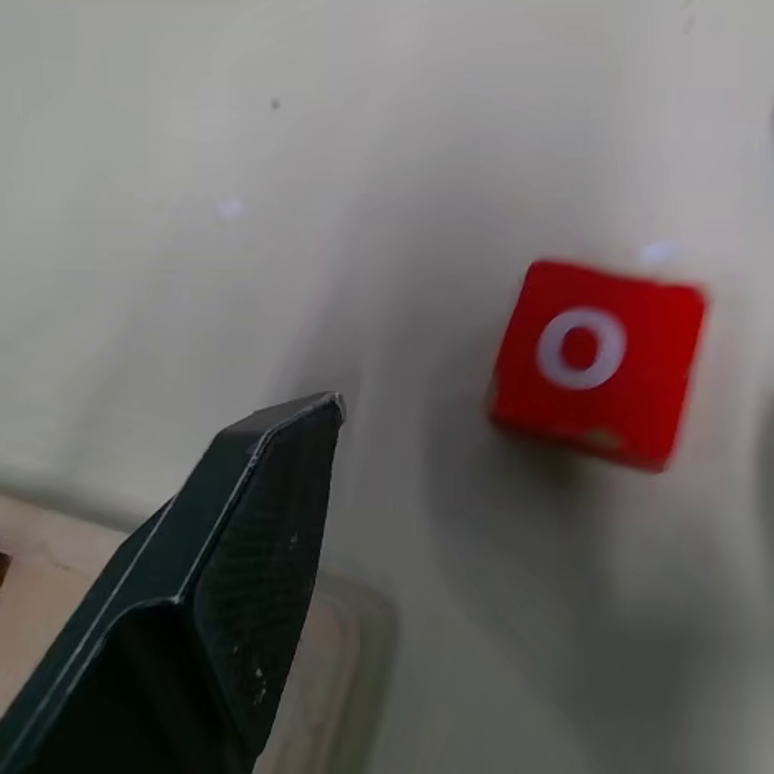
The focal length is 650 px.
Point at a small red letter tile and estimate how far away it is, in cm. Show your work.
Position in the image: (599, 345)
Opposite edges: (504, 338), (687, 382)
Size in the image = sqrt((687 - 504)^2 + (382 - 338)^2) = 188 px
Actual size: about 2.9 cm
Distance = focal length * actual size / size in the image = 650 * 2.9 / 188 = 10.0 cm
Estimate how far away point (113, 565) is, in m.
0.062
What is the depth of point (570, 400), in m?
0.099
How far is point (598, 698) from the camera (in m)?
0.091
